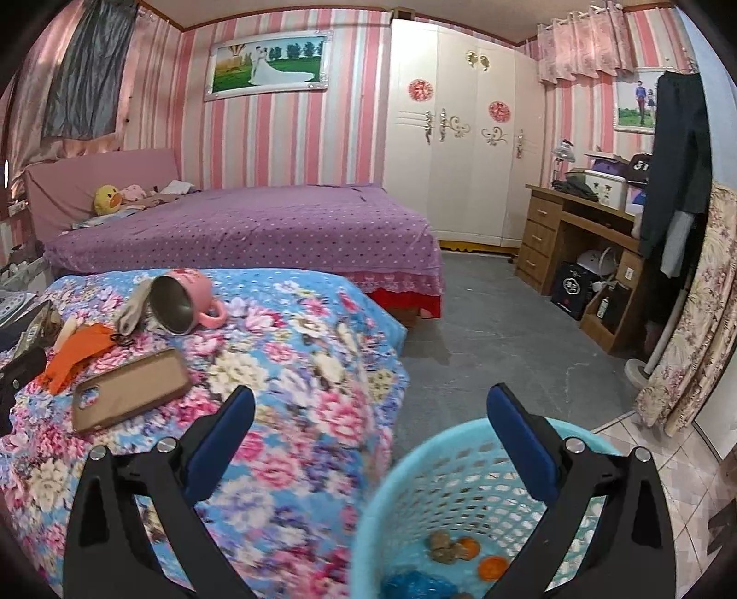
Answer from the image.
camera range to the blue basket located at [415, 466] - 17.0cm
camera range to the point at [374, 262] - 100.1cm
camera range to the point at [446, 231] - 242.4cm
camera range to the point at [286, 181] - 263.2cm
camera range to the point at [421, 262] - 100.9cm
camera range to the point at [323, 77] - 214.0cm
